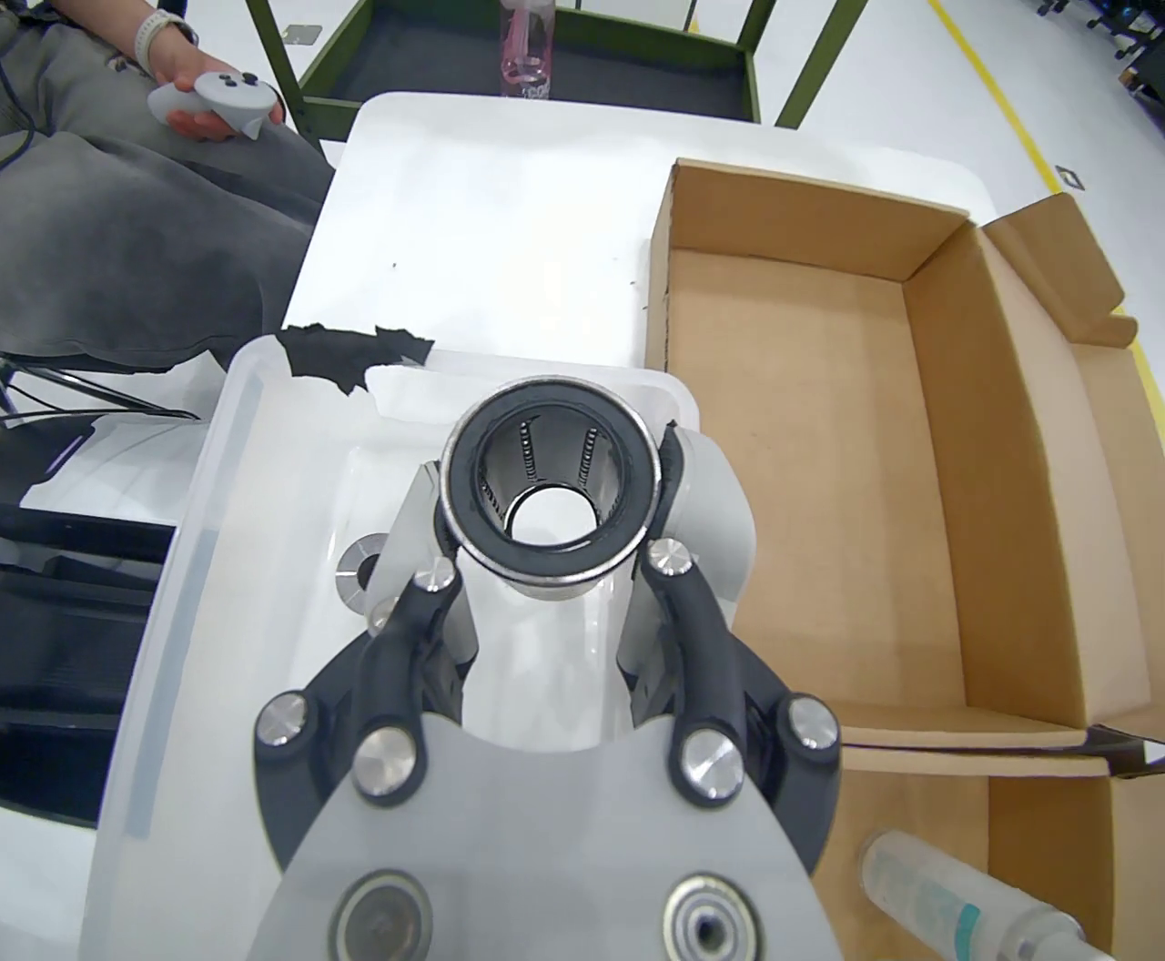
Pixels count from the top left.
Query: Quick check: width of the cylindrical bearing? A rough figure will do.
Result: 5 centimetres.
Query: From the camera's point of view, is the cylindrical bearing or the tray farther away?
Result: The tray.
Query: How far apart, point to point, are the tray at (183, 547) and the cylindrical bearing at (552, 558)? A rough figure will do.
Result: 15 centimetres.
